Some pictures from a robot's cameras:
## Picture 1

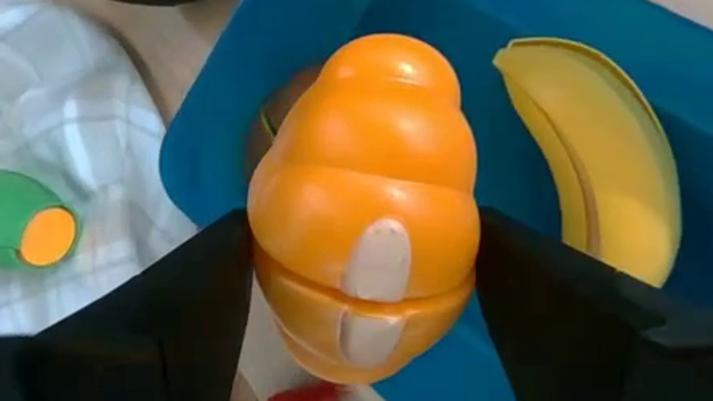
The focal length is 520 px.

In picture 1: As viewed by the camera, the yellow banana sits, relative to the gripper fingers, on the right.
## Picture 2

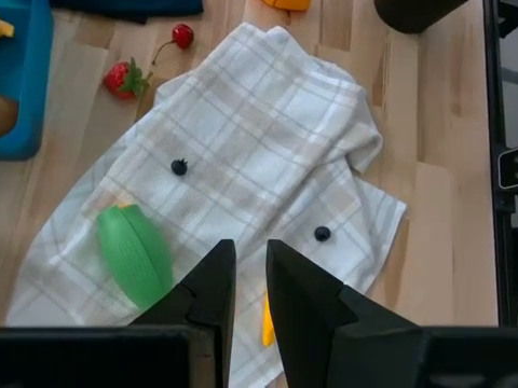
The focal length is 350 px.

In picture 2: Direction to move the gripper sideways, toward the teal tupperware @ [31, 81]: left.
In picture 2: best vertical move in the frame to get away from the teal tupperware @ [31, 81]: down
